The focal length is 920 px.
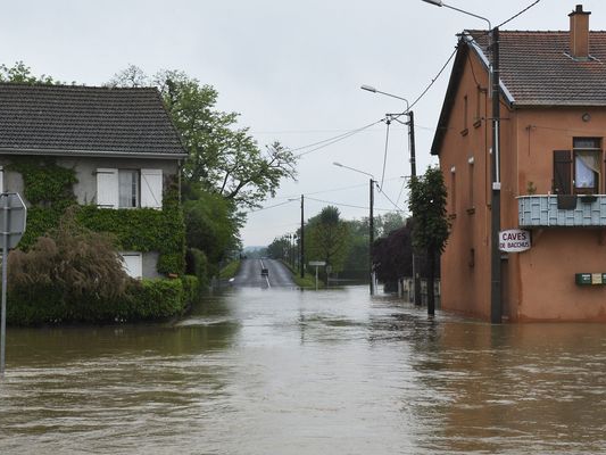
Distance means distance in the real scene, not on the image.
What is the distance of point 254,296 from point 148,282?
25400mm

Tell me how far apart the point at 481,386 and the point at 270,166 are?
57.1 m

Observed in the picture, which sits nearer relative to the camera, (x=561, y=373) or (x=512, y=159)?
(x=561, y=373)

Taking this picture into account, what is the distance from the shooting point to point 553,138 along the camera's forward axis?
1096 inches

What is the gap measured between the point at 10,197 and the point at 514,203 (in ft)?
56.1

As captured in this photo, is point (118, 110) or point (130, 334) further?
point (118, 110)

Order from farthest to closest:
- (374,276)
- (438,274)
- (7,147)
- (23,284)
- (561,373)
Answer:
(374,276) → (438,274) → (7,147) → (23,284) → (561,373)

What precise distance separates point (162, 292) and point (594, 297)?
43.1 ft

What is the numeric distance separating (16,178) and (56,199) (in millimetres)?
1525

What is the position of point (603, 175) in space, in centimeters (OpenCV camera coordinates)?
(914, -158, 2799)

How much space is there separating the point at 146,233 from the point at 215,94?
35995mm

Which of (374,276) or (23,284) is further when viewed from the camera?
(374,276)

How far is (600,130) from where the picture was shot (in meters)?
28.1

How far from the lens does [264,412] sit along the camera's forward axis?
10865 mm

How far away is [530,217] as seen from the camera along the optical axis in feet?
88.1

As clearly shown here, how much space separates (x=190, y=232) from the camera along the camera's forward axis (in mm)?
56240

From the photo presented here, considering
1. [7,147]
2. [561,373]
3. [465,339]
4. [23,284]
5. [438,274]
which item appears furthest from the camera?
[438,274]

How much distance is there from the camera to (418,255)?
41.1 metres

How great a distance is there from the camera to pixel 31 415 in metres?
10.6

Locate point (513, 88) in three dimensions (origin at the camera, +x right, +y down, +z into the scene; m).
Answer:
(6.47, -4.28, 28.29)

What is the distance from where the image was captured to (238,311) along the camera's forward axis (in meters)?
35.6

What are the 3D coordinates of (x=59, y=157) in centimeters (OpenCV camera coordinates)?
(-850, -244, 3232)

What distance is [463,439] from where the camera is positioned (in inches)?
356
